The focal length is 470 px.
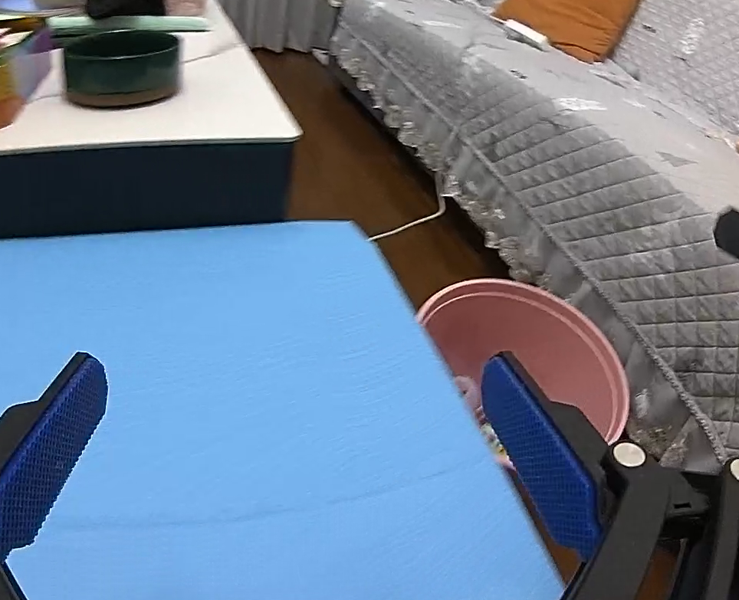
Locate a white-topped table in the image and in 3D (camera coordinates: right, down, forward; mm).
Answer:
(173, 107), at (-199, -195, 424)

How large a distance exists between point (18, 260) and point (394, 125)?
1.109 metres

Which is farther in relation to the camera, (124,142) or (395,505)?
(124,142)

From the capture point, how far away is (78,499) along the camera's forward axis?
233mm

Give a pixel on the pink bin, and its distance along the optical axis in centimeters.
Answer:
(541, 329), 54.9 centimeters

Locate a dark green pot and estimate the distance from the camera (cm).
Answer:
(123, 69), 37.6 cm

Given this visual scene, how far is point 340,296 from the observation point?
422mm

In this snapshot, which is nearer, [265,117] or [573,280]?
[265,117]

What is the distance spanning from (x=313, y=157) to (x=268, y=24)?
1.145 m

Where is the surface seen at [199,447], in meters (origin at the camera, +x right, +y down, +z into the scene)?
(-0.107, 0.101, 0.286)

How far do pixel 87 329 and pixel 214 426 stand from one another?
0.441ft

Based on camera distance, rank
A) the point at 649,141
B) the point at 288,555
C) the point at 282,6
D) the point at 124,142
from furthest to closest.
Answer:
the point at 282,6 > the point at 649,141 > the point at 124,142 > the point at 288,555

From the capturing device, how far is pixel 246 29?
74.83 inches

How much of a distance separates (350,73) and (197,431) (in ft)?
4.953

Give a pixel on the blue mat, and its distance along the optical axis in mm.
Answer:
(193, 375), 326 mm

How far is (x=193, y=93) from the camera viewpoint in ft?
1.521

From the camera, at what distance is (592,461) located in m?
0.077

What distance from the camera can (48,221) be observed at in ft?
1.220

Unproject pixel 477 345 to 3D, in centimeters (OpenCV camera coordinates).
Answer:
(13.4, 5.9, 57.5)

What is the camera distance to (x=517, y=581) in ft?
0.849

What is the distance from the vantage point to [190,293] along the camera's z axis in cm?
38.0
